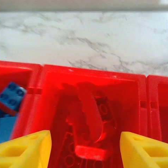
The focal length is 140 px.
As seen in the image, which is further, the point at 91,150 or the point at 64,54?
the point at 64,54

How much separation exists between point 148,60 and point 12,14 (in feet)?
1.019

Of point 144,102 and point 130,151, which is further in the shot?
point 144,102

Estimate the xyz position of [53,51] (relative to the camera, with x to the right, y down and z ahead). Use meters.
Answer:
(-0.058, -0.063, 0.267)

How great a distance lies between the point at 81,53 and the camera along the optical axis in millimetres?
260

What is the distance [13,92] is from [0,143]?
0.066 meters

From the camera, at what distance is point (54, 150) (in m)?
0.181

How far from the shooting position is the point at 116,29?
0.919 ft

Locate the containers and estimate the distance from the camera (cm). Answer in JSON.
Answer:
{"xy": [88, 75], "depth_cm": 15.5}

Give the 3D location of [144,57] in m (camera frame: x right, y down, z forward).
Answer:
(0.110, -0.048, 0.251)

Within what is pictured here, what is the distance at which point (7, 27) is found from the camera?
296 millimetres

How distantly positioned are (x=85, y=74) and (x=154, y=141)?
99mm

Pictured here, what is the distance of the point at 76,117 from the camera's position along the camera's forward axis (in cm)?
18.2

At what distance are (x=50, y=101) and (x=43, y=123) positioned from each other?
28mm

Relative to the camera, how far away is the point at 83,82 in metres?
0.164

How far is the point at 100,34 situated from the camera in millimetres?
276

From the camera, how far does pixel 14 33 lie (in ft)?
0.951

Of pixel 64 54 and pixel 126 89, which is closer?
pixel 126 89
